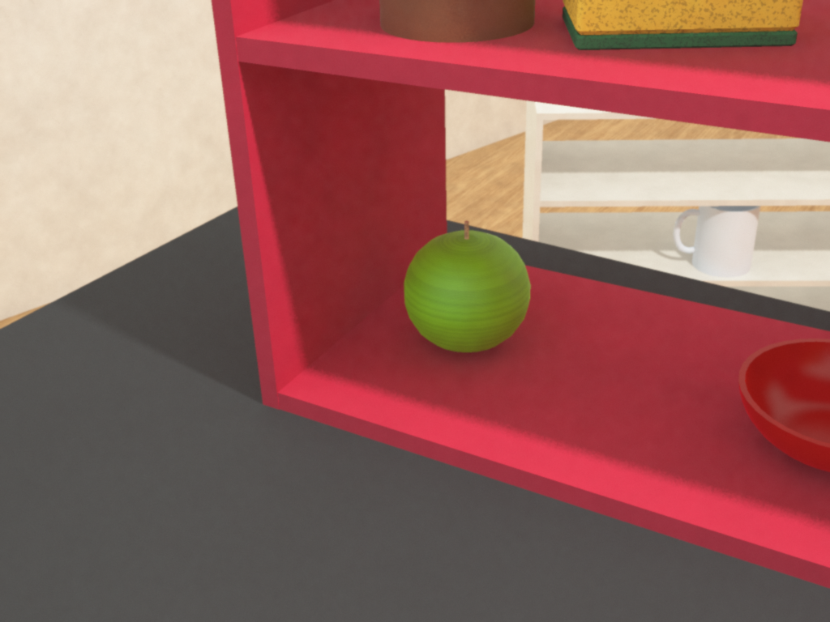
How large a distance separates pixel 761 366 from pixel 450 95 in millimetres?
2692

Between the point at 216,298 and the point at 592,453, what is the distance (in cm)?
28.9

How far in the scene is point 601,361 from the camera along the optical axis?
0.548 metres

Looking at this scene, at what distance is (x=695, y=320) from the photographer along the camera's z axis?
58.5cm

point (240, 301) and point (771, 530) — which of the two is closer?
point (771, 530)

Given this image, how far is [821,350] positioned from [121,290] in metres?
0.441

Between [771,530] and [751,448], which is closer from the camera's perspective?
[771,530]

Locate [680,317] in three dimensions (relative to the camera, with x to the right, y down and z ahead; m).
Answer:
(0.161, 0.004, 0.589)

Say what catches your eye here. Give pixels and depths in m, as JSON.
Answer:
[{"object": "sponge", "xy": [681, 23], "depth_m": 0.391}]

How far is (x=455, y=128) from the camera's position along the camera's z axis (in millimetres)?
3159

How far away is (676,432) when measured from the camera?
0.489m

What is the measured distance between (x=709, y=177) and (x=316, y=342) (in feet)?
3.722

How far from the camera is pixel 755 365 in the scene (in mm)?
492

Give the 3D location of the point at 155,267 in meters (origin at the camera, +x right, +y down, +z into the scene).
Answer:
(-0.184, -0.031, 0.691)

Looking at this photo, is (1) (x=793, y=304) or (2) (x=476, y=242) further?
(1) (x=793, y=304)

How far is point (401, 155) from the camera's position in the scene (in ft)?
1.946

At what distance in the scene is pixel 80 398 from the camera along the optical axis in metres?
0.551

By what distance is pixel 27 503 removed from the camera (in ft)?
1.551
